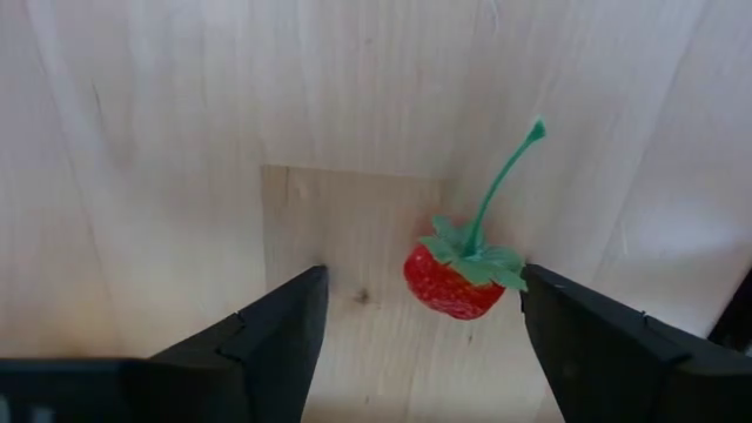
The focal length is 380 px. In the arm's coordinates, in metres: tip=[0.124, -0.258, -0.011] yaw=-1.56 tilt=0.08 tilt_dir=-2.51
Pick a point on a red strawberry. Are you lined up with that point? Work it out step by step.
Red strawberry: pixel (452, 280)
Where the gripper would land: (414, 281)
Offset right in the picture ~ 0.006 m
Offset up in the picture ~ 0.011 m
Picture right, in the arm's axes = (cos(yaw), sin(yaw)) = (cos(-1.56), sin(-1.56)) = (0.011, -1.000)
Picture up, in the arm's axes = (-sin(yaw), cos(yaw)) = (1.000, 0.011)
Move = offset right * picture right + offset up * picture up = 0.006 * (0.011, -1.000) + 0.011 * (1.000, 0.011) = (0.011, -0.006) m
Target = tip + move = (0.124, -0.258) + (0.011, -0.006) = (0.135, -0.264) m
Distance to move = sqrt(0.011**2 + (-0.006)**2) = 0.013 m
Lined up (within 0.02 m)? 0.013 < 0.02, so yes
